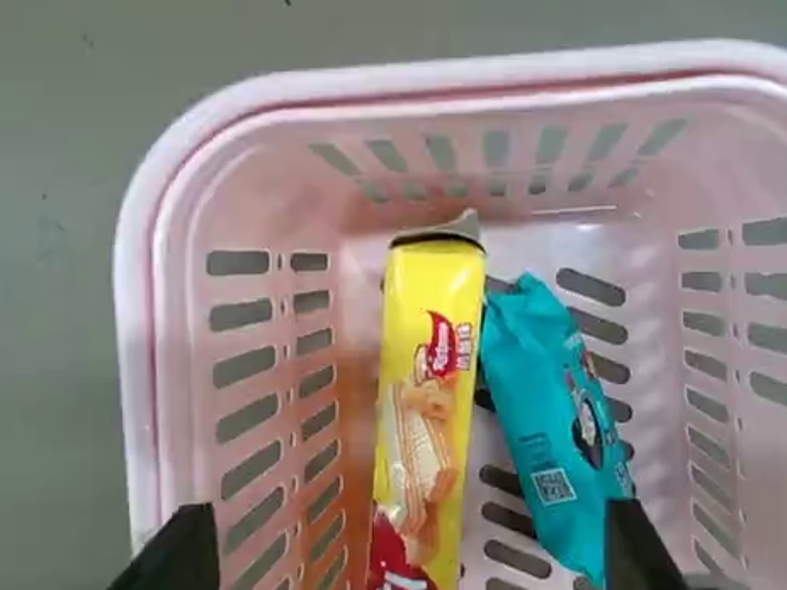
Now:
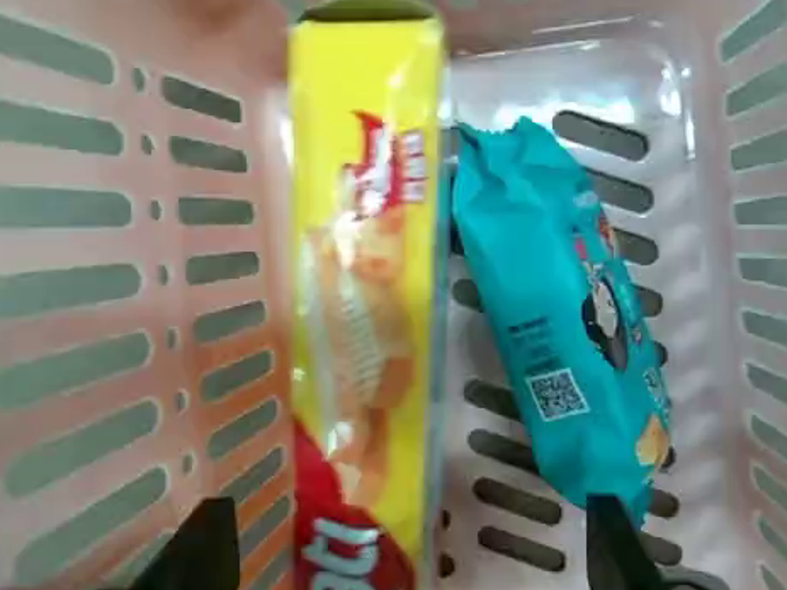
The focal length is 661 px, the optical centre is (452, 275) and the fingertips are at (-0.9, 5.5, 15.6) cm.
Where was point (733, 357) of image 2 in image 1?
[683, 458]
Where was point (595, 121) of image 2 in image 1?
[587, 277]
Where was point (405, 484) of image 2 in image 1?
[447, 553]
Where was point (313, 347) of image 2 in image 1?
[392, 459]
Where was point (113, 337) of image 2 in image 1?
[266, 445]
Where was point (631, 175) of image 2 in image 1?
[611, 318]
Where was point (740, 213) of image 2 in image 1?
[688, 357]
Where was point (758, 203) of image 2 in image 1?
[700, 355]
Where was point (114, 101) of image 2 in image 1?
[269, 282]
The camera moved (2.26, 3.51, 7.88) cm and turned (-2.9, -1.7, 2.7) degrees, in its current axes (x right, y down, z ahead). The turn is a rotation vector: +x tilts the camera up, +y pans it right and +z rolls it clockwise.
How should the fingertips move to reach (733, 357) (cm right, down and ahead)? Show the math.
Same point in image 1: (683, 458)
Lens distortion: small
Corrected for the turn = (683, 458) rotated by (2.9, 1.7, -2.7) degrees = (710, 413)
Shift in y = 413 - 357 = 56 px
Pixels from centre = 413 - 275 = 138 px
Depth = (focal length × move down - pixels from centre × move ahead) / shift = (661 × 3.51 - 138 × 7.88) / 56 = (2320.11 - 1087.44) / 56 = 1232.67 / 56 = 22.0 cm
Right of the camera = (x - centre x) × depth / focal length = (733 - 452) × 22.0 / 661 = 9.4 cm
Down from the camera = (y - centre y) × depth / focal length = (357 - 275) × 22.0 / 661 = 2.7 cm
From the fingertips = (right, down, depth) - fingertips = (9.4, 2.7, 22.0) - (-0.9, 5.5, 15.6) = (10.3, -2.8, 6.4) cm
Is that point where the fingertips would close? no
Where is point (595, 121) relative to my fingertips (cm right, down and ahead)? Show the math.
Same point in image 1: (587, 277)
Lens distortion: small
Corrected for the turn = (587, 277) rotated by (2.9, 1.7, -2.7) degrees = (607, 237)
Shift in y = 237 - 121 = 116 px
Pixels from centre = 237 - 275 = -38 px
Depth = (focal length × move down - pixels from centre × move ahead) / shift = (661 × 3.51 - (-38) × 7.88) / 116 = (2320.11 - (-299.44)) / 116 = 2619.55 / 116 = 22.6 cm
Right of the camera = (x - centre x) × depth / focal length = (595 - 452) × 22.6 / 661 = 4.9 cm
Down from the camera = (y - centre y) × depth / focal length = (121 - 275) × 22.6 / 661 = -5.3 cm
From the fingertips = (right, down, depth) - fingertips = (4.9, -5.3, 22.6) - (-0.9, 5.5, 15.6) = (5.8, -10.8, 7.0) cm
Is that point where the fingertips would close? no
